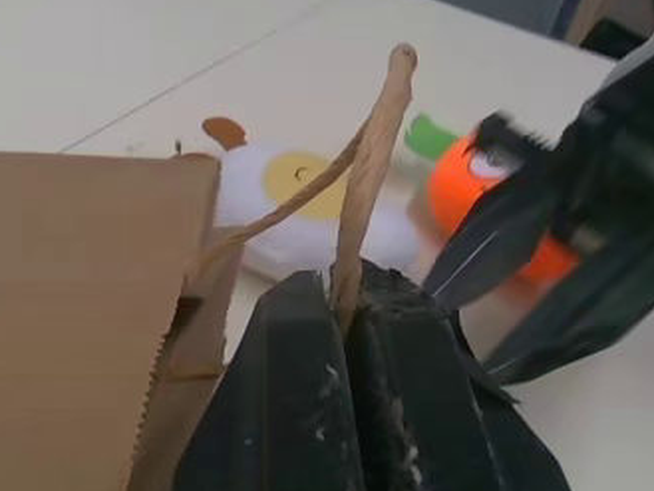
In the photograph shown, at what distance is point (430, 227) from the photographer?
0.386m

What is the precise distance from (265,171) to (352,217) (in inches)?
9.50

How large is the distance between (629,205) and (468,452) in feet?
0.463

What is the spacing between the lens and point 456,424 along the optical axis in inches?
2.52

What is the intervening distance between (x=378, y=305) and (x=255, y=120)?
14.47 inches

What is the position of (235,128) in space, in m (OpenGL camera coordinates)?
(-0.049, 0.063, -0.421)

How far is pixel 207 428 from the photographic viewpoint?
0.068 m

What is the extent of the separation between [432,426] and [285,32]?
0.503 m

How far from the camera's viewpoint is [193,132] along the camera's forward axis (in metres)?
0.411

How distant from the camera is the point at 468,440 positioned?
6.3cm

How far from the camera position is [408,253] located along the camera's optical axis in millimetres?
357

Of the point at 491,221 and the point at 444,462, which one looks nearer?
the point at 444,462

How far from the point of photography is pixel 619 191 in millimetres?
186

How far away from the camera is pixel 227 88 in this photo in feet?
1.492

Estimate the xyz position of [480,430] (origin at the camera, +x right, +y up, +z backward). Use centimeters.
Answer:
(1.2, -1.5, -6.4)

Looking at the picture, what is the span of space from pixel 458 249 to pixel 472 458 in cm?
12.6

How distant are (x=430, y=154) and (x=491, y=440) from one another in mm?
367

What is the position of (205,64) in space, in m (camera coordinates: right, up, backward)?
(-0.074, 0.111, -0.475)

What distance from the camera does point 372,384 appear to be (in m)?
0.070
